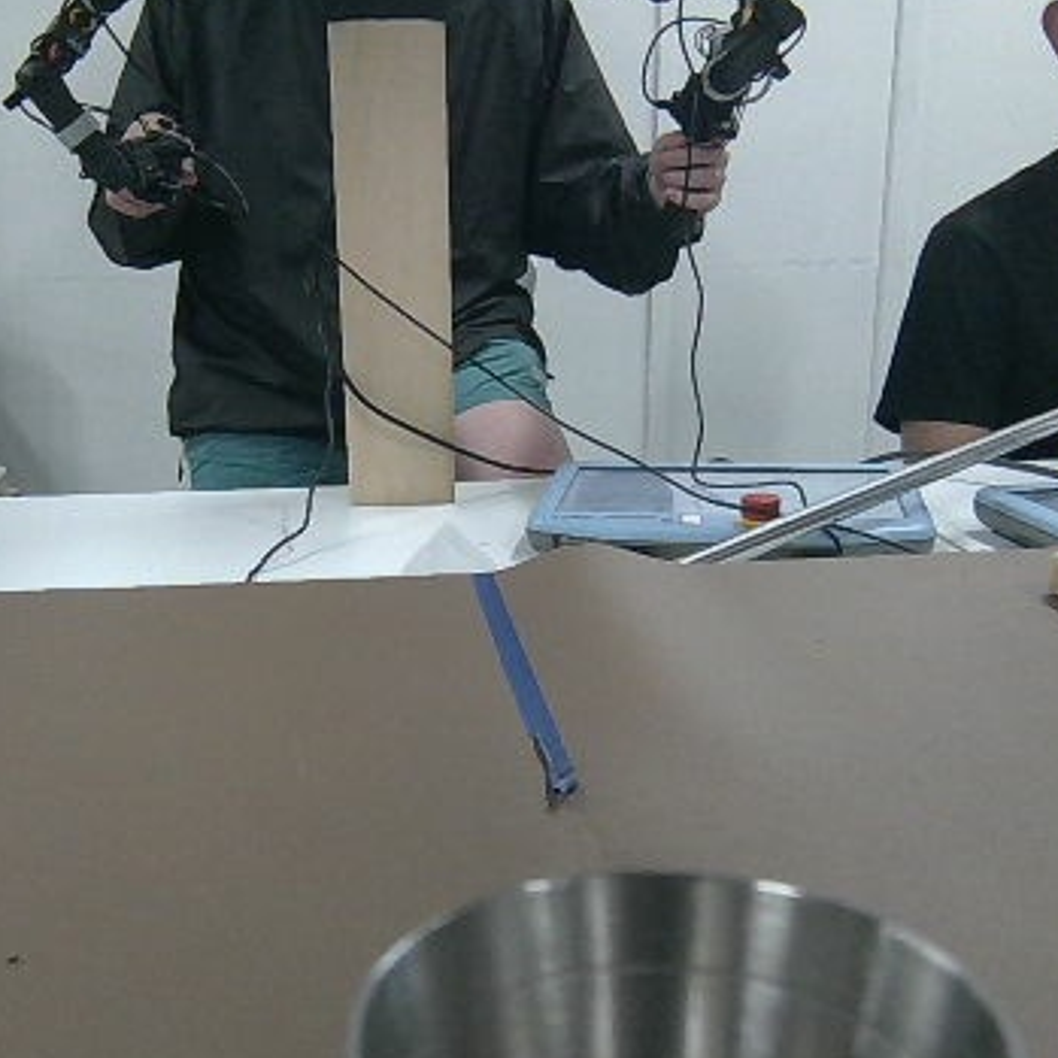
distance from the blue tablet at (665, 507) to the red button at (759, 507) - 9.5cm
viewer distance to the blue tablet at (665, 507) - 109.2cm
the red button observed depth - 101.6cm
